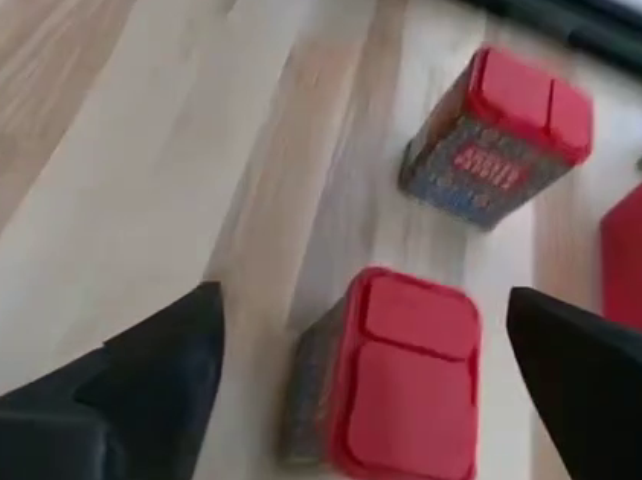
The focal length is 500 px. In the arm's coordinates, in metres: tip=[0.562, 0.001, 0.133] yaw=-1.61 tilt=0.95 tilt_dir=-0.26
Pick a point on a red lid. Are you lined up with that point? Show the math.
Red lid: at (404, 386)
Going straight down, the gripper lands at: (260, 419)
Offset right in the image ≈ 0.029 m
Offset up in the image ≈ -0.004 m
Image right, in the arm's axes = (cos(yaw), sin(yaw)) = (cos(-1.61), sin(-1.61)) = (-0.039, -0.999)
Image up, in the arm's axes = (-sin(yaw), cos(yaw)) = (0.999, -0.039)
Move = offset right × image right + offset up × image up = 0.029 × (-0.039, -0.999) + (-0.004) × (0.999, -0.039) = (-0.005, -0.029) m
Goal = tip + move = (0.562, 0.001) + (-0.005, -0.029) = (0.557, -0.028) m
Distance to move = √((-0.005)² + (-0.029)²) = 0.029 m
Lined up (within 0.02 m)? 0.029 ≥ 0.02, so no
